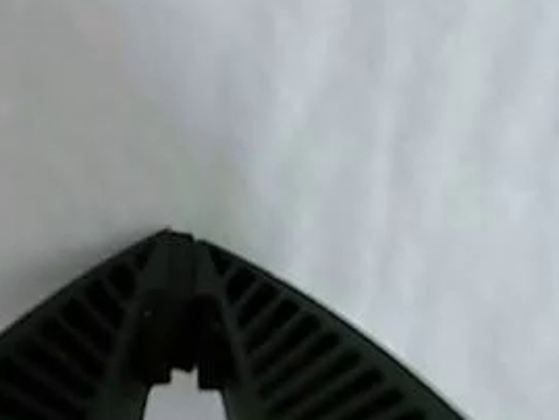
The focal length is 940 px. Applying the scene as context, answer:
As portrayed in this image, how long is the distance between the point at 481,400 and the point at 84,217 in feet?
0.250

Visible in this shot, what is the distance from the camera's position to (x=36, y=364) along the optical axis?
0.349 ft

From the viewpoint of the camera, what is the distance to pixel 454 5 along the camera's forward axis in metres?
0.151

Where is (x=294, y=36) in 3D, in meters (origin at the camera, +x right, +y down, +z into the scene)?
(0.002, -0.027, 0.145)

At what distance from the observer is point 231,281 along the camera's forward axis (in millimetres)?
125

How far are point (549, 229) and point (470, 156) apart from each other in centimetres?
2.0

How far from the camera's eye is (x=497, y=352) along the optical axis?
167mm

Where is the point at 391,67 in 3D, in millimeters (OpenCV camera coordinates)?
(18, -23, 150)

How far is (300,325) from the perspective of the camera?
11.4 cm

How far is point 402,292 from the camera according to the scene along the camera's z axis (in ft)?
0.522

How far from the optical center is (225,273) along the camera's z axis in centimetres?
12.8

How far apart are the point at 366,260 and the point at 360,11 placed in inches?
1.61

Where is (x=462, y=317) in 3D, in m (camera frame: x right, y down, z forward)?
(0.031, 0.018, 0.163)

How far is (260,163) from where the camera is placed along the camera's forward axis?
14.9 cm

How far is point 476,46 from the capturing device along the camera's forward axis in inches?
6.04

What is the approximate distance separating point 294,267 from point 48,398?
6.1 cm
